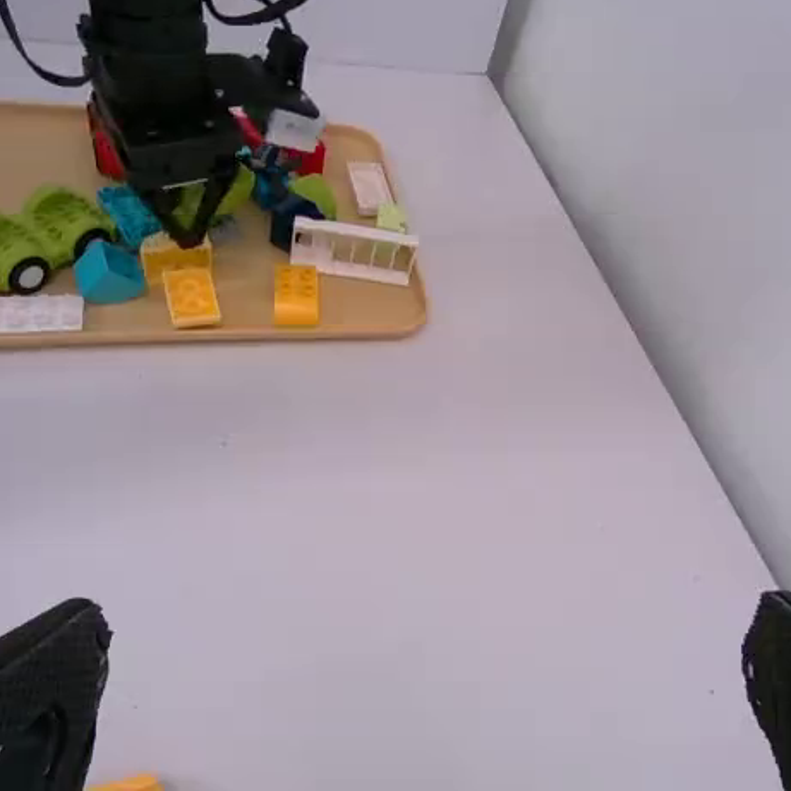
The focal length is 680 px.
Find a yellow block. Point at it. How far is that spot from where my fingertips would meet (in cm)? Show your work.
Where the fingertips would meet: at (432, 633), depth ~ 9.5 cm
Yellow block: at (294, 280), depth ~ 49.6 cm
Forward = object depth - fingertip depth = 49.6 - 9.5 = 40.1 cm
Right of the fingertips ~ -9.9 cm
Down from the fingertips ~ -11.3 cm
Total distance = sqrt(forward**2 + right**2 + down**2) = sqrt(40.1**2 + (-9.9)**2 + (-11.3)**2) = 42.8 cm
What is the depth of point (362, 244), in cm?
52.5
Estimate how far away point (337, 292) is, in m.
0.526
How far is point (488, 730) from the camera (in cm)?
35.7
